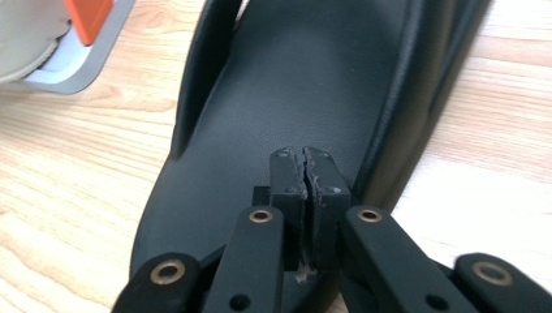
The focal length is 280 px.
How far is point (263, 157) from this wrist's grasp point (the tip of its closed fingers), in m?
0.02

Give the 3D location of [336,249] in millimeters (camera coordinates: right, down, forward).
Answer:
(17, 26, 78)

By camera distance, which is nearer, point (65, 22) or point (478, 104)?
point (478, 104)

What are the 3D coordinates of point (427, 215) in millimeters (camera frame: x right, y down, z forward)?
(63, 25, 117)

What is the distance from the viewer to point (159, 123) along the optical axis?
0.549ft

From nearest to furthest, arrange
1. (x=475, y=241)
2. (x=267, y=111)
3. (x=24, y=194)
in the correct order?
(x=475, y=241) → (x=267, y=111) → (x=24, y=194)

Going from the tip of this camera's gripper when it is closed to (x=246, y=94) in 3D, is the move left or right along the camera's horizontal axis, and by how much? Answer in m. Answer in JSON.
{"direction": "left", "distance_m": 0.024}

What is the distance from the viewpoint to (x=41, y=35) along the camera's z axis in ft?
0.61

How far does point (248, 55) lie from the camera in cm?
16.0

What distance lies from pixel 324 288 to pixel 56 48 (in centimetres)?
23.1

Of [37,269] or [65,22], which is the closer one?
[37,269]

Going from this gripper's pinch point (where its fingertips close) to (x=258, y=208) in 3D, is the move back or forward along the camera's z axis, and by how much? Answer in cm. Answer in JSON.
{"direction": "back", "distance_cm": 3.8}

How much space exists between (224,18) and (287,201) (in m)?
0.12

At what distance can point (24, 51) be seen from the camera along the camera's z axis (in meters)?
0.18

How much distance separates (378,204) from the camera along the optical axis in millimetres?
94

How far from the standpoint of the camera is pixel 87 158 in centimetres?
17.2

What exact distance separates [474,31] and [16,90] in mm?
297

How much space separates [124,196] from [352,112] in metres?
0.13

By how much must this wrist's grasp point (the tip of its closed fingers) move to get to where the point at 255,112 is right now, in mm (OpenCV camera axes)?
(-19, -28, 30)

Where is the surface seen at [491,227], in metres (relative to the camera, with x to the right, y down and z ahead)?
(0.085, 0.028, 0.110)

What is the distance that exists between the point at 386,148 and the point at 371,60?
0.06m

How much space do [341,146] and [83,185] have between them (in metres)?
0.15

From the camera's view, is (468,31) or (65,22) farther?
(65,22)

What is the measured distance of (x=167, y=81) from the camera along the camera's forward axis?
17.6cm

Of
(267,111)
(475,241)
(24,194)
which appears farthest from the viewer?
(24,194)

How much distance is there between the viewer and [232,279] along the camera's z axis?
0.170 ft

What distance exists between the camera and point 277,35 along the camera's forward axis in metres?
0.16
